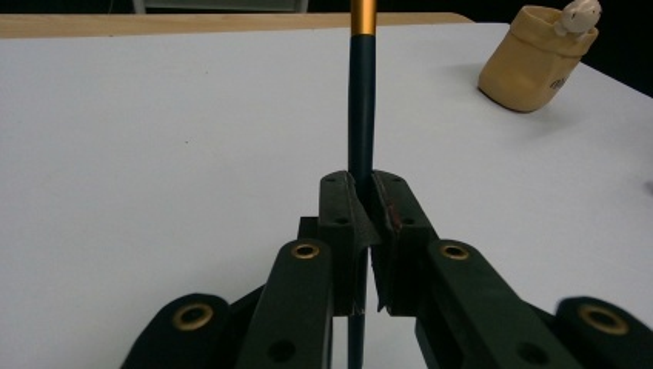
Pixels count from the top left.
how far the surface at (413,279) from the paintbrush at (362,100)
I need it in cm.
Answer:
~4.6 cm.
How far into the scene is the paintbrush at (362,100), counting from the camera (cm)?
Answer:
~8.7 cm.
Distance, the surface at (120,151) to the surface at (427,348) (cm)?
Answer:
~19.1 cm.
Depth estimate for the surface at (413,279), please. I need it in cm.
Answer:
~7.9 cm.
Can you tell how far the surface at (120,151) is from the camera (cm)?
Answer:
~19.1 cm.
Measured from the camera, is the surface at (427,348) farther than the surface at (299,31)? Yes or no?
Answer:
No.
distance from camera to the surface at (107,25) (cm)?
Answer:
~33.0 cm.
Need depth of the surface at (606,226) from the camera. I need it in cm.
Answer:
~23.3 cm.
